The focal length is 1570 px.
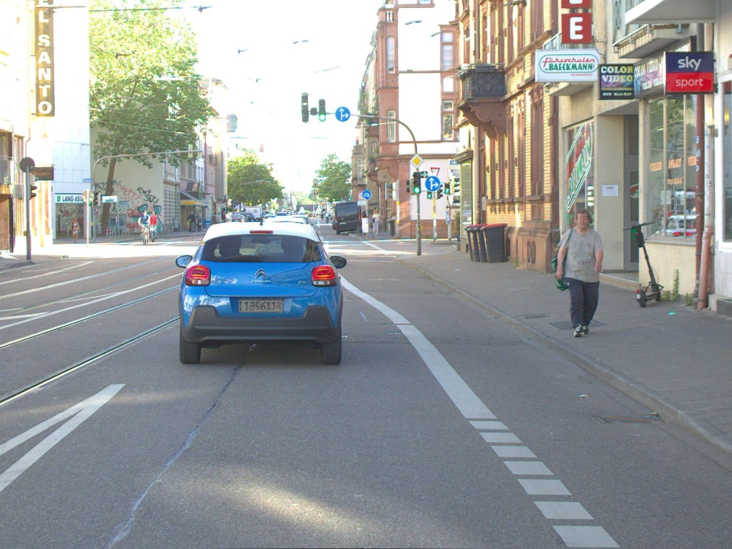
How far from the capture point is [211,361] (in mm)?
16130

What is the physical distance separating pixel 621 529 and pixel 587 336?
36.3ft

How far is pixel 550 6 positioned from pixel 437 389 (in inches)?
1003

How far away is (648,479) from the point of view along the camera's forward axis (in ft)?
31.2

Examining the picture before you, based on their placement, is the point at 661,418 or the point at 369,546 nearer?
the point at 369,546

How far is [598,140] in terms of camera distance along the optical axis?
32.0 m

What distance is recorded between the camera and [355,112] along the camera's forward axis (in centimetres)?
5866

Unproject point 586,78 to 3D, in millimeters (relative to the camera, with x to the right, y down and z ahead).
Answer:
(4069, -3607, 29030)

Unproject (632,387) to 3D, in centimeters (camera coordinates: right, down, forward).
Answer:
(247, 104, 1460)

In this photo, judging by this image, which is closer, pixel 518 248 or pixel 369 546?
pixel 369 546

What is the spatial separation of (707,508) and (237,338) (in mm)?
7527

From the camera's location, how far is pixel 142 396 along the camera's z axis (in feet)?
43.3

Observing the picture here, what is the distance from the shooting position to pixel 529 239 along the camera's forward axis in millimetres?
42179

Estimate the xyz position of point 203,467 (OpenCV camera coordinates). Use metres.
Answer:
(-0.99, 1.18, 9.61)

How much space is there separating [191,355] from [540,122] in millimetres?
24944

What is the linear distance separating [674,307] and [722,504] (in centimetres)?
1374

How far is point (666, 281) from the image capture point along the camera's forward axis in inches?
928

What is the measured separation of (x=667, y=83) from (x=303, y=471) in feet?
53.5

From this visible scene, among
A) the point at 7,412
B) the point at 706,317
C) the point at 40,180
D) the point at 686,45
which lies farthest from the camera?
the point at 40,180

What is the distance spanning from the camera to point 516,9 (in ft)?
152

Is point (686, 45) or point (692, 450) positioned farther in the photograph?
point (686, 45)

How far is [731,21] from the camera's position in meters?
20.9

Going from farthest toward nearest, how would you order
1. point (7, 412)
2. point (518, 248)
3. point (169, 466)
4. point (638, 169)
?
1. point (518, 248)
2. point (638, 169)
3. point (7, 412)
4. point (169, 466)
